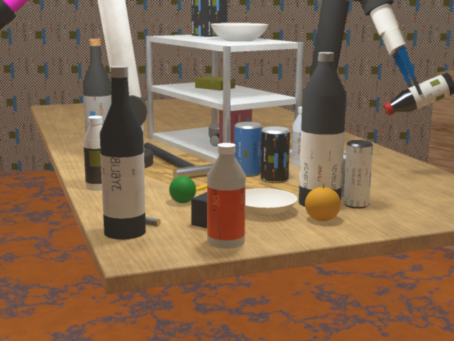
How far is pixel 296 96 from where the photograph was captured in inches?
68.62

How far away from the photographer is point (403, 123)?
4475 millimetres

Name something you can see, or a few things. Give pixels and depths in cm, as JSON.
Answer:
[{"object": "box", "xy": [212, 83], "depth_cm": 188.7}, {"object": "hammer", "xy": [179, 163], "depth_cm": 163.5}]

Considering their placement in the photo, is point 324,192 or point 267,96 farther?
point 267,96

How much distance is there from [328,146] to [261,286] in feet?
5.03

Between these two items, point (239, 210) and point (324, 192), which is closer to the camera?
point (239, 210)

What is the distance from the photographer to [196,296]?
2668 mm

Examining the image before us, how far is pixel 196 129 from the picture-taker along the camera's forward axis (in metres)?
2.06

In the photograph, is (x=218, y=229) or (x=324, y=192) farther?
(x=324, y=192)

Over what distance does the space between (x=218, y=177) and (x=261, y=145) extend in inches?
17.31

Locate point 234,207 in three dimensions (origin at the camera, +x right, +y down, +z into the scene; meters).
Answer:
(0.013, 0.063, 1.131)

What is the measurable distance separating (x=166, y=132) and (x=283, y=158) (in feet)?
1.94

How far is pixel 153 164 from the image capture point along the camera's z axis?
1703 mm

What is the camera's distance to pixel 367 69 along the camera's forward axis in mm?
4377

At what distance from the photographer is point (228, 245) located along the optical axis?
114.5cm

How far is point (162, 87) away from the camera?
6.323 feet

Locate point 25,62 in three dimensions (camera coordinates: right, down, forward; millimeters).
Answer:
(-1303, -701, 4320)

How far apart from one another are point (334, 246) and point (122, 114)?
0.43 metres
